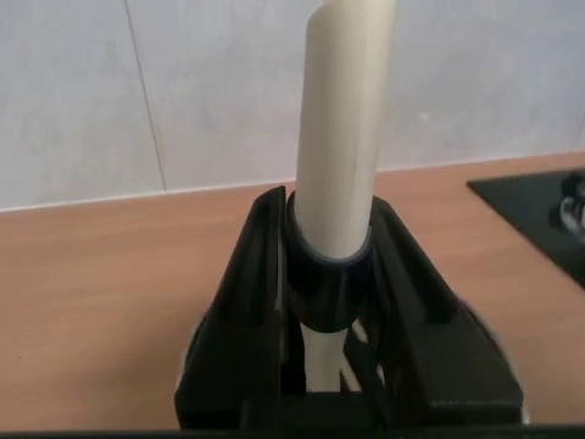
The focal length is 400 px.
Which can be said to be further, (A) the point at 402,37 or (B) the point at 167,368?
(A) the point at 402,37

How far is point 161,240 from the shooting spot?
537 millimetres

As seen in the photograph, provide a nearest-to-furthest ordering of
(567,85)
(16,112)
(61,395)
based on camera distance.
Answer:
1. (61,395)
2. (16,112)
3. (567,85)

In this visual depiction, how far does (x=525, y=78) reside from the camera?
0.705 meters

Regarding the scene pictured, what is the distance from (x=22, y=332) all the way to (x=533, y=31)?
83.8cm

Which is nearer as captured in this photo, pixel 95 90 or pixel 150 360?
pixel 150 360

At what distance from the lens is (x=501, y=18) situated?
62.5cm

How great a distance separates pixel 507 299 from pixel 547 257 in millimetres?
127

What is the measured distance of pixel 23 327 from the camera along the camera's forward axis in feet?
1.334

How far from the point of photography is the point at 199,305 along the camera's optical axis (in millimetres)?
444

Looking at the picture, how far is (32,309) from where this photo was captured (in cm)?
42.8

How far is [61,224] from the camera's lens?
1.822 ft

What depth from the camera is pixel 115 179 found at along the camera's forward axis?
2.151 feet

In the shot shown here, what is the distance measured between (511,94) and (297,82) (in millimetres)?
406

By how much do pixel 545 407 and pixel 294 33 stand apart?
54.4 cm

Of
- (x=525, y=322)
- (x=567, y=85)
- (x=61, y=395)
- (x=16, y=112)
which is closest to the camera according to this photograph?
(x=61, y=395)

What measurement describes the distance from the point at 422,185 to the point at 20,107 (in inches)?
25.27

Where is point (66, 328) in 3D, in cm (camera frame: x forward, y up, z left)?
(40.9, -11.4, 23.6)

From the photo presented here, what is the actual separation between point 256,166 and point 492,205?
402 millimetres

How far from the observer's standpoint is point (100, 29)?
52.2 centimetres

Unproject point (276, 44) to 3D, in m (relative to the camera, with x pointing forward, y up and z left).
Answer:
(0.577, 0.254, 0.024)

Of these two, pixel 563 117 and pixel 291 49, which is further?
pixel 563 117

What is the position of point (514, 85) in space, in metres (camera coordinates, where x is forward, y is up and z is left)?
(0.708, 0.240, -0.400)
